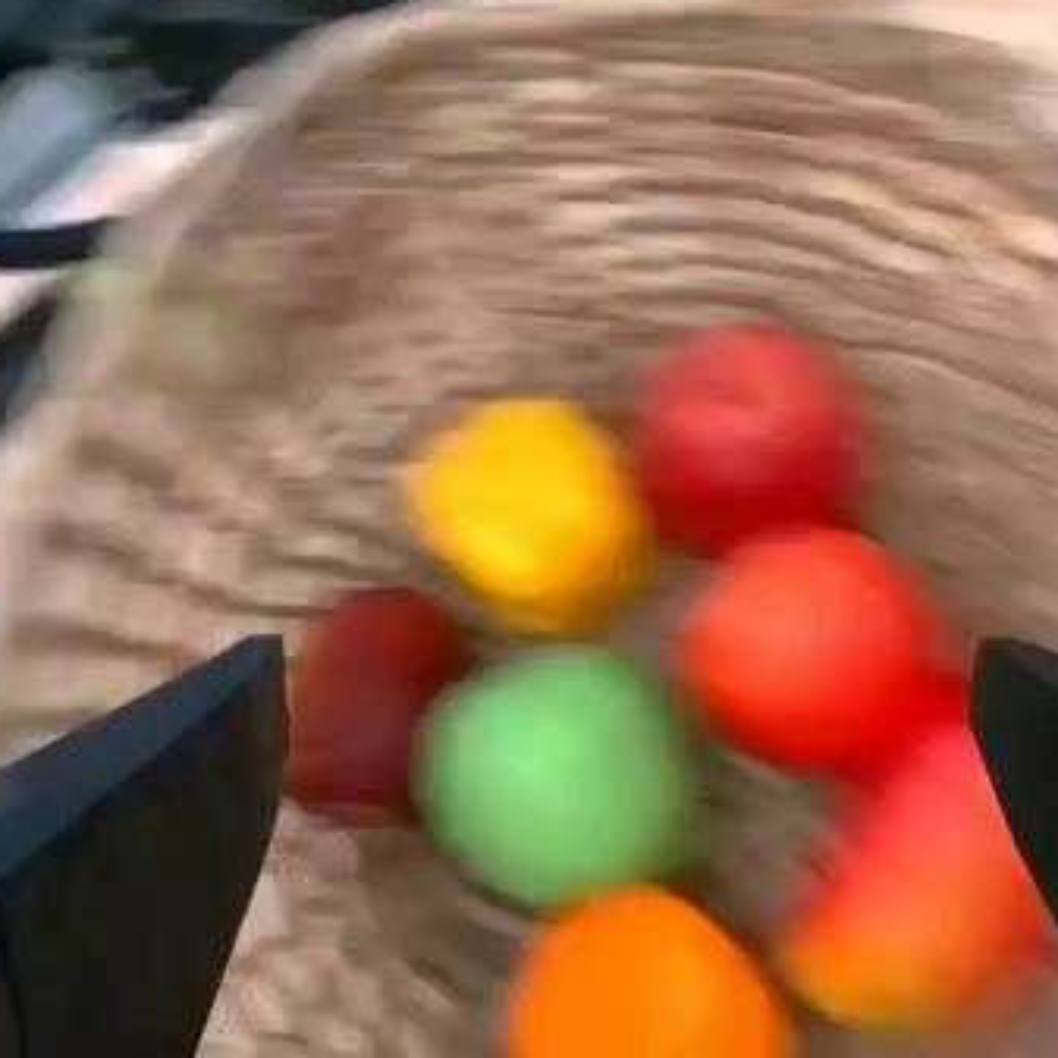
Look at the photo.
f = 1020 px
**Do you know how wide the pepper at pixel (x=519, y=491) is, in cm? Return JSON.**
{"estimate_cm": 8.3}

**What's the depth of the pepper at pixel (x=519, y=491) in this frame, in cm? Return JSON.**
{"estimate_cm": 33.4}

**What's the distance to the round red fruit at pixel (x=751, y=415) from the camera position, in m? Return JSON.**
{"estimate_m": 0.312}

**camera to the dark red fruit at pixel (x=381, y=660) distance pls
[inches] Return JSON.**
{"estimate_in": 13.7}

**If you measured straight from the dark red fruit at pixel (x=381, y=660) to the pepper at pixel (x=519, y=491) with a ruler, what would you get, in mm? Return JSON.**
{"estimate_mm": 76}

